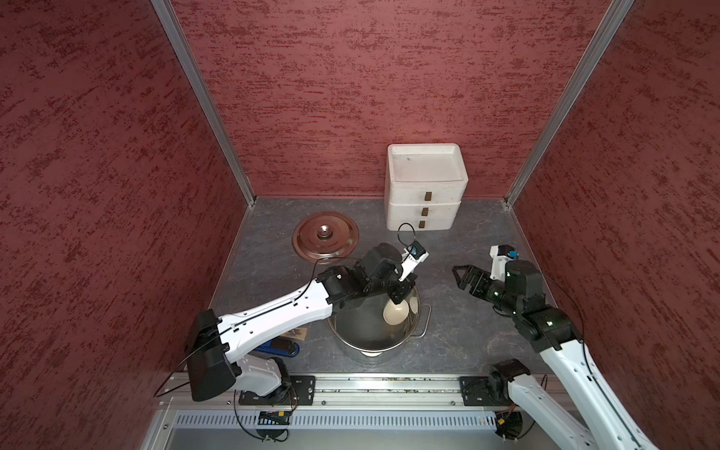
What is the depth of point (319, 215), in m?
1.182
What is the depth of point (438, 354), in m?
0.823
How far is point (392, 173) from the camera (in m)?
0.959
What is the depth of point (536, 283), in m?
0.536
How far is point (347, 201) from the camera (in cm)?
122.5
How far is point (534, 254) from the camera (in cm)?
110.5
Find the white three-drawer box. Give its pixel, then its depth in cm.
(426, 185), 93.5 cm
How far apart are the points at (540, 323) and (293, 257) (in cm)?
80.8
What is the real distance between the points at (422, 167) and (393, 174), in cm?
13.1
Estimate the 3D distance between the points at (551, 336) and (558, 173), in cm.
70.3
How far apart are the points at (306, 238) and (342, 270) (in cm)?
55.5
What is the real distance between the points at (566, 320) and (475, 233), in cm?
62.9
